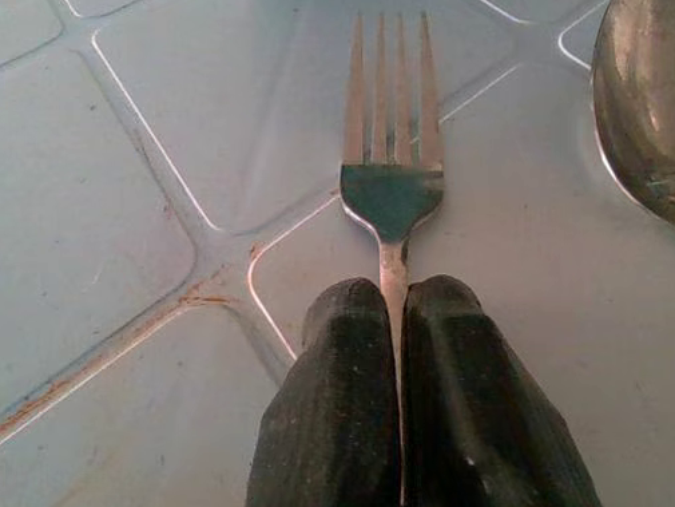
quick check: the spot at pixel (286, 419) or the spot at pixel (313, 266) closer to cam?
the spot at pixel (286, 419)
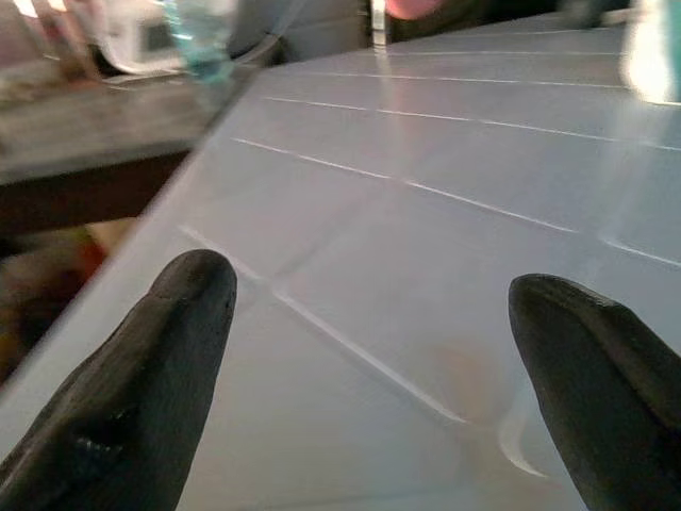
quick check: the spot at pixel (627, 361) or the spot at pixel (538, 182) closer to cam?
the spot at pixel (627, 361)
